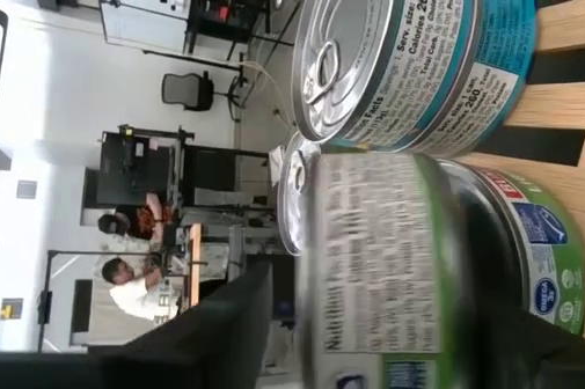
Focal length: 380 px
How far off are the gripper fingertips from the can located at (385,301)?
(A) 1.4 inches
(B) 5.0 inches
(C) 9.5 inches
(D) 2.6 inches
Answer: (A)
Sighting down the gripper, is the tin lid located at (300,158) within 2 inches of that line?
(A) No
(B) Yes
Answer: (B)
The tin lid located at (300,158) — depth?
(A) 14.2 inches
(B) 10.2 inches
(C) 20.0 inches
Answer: (B)
